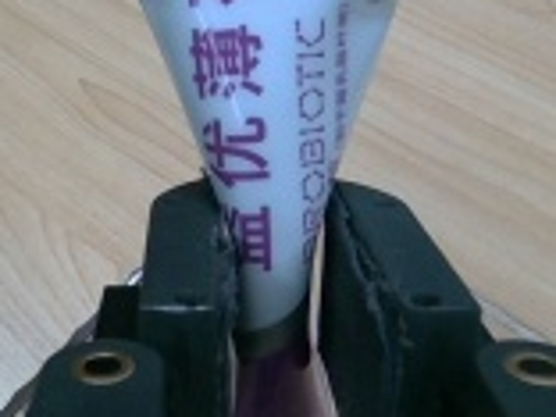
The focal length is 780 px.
range point column 144, row 80 to point column 8, row 122 (centimeters) = 6
point column 222, row 130 camera distance (centimeters) = 8
point column 144, row 208 depth value (centimeters) = 27
est. distance point column 222, row 130 to point column 144, row 208 (centimeters) = 19
z offset point column 504, row 33 from point column 201, row 269 (centimeters) = 26
point column 443, row 165 camera distance (centimeters) = 29
point column 8, row 122 camera distance (centimeters) = 28
